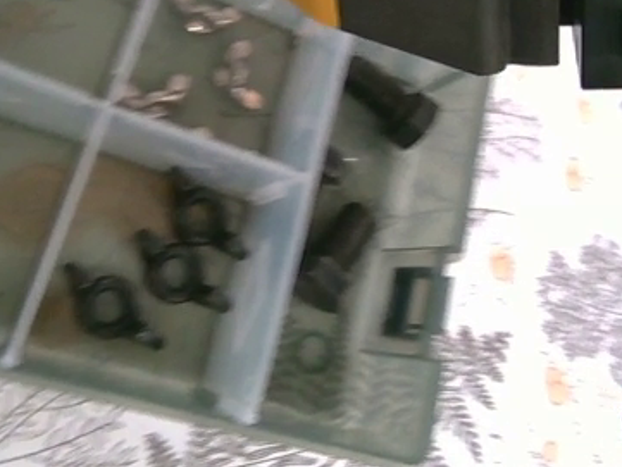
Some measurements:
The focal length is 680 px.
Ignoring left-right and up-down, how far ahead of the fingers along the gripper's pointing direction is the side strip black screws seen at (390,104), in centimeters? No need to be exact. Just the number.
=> 18
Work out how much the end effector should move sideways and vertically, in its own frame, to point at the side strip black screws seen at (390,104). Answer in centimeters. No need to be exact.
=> right by 3; down by 3
